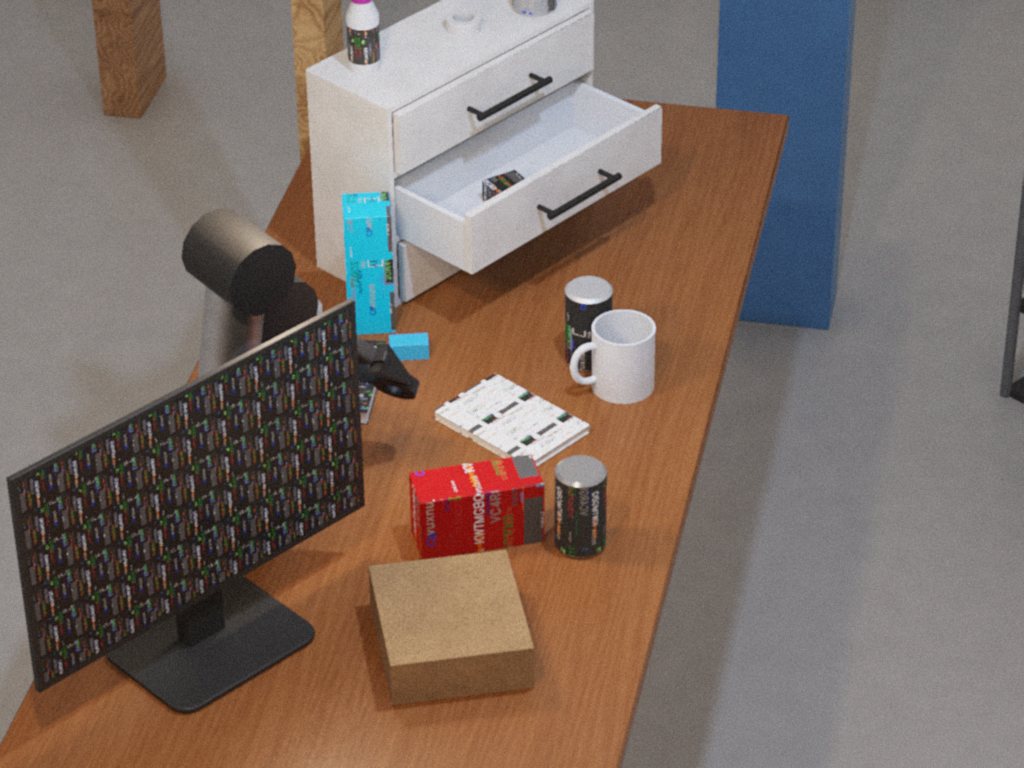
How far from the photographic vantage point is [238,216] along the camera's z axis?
3.58m

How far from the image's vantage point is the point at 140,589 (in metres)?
3.48

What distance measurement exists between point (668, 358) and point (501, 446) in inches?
12.69

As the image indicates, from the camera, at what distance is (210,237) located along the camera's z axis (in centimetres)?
354.6

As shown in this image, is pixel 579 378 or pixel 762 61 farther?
pixel 762 61

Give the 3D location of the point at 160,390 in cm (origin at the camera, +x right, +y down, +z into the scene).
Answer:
(-67.6, 1.3, 564.2)

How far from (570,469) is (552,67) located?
79.2 cm

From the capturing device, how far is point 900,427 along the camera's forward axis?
5524 millimetres

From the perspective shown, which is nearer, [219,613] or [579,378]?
[219,613]

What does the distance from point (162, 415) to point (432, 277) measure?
93.5 cm

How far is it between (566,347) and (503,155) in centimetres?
36.9

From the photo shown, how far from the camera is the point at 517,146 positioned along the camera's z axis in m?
4.33

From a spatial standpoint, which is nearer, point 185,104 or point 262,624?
point 262,624

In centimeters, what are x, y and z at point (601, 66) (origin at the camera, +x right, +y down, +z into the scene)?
(20.3, -72.0, 665.3)

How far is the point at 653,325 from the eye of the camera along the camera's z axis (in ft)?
13.18

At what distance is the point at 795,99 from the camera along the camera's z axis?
5.50 metres

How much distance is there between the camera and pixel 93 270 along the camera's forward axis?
5986 mm
